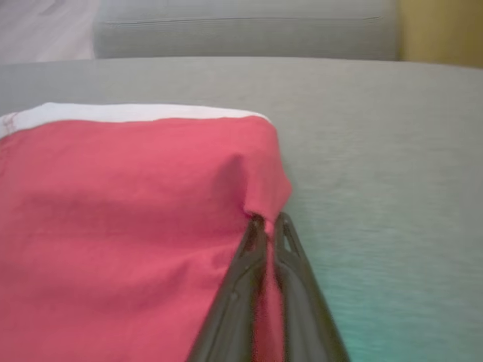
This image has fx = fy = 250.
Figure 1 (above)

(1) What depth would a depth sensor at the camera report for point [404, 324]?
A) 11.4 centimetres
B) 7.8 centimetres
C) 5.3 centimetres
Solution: A
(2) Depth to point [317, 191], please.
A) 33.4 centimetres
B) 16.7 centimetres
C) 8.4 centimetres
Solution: B
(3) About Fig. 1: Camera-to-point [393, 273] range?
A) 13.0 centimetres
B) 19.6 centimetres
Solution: A
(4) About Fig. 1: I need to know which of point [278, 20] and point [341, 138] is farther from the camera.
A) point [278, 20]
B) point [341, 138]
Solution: A
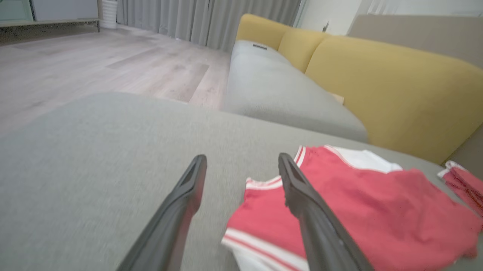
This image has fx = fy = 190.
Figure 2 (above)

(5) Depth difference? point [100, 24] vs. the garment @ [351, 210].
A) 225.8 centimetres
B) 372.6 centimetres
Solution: A
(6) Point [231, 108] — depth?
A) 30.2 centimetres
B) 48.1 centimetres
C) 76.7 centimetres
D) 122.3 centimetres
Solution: C
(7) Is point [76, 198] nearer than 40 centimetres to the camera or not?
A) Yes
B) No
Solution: A
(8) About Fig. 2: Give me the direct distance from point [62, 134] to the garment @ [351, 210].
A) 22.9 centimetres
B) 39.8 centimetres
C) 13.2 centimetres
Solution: B
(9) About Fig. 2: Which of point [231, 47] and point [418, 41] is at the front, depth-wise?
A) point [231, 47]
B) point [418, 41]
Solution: B
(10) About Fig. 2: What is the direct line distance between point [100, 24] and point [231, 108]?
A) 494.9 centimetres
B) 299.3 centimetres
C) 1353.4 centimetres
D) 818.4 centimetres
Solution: B
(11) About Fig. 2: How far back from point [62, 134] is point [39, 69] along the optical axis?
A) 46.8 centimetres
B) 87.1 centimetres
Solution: B
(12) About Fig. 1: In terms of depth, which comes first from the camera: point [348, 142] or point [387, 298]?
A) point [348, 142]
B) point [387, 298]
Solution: B
